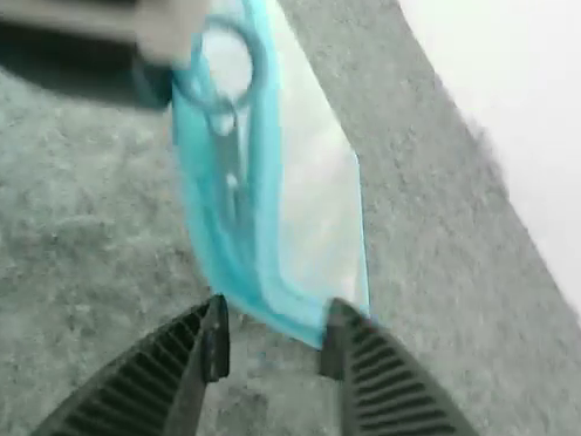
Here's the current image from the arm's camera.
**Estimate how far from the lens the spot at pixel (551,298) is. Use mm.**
Approx. 391 millimetres.

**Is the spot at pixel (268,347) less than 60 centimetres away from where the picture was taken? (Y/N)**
Y.

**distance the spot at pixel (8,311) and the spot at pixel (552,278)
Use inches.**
Approx. 14.2 inches.

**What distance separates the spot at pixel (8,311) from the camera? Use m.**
Approx. 0.221 metres.

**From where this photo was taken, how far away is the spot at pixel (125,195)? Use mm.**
Approx. 264 millimetres.

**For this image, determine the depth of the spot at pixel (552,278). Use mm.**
Approx. 399 millimetres.

